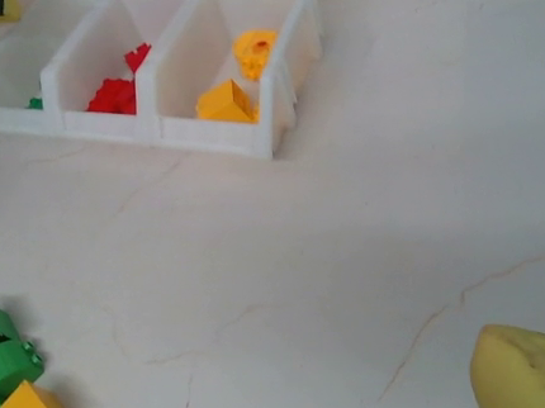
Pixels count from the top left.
depth reading for the surface at [273, 302] = 359 millimetres
the surface at [313, 363]/the surface at [10, 151] closer to camera = the surface at [313, 363]
camera-to-surface at [453, 248] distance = 350 millimetres
depth reading for the surface at [91, 356] = 369 millimetres
the surface at [521, 169] depth value = 371 millimetres
lens-to-surface at [439, 218] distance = 365 millimetres
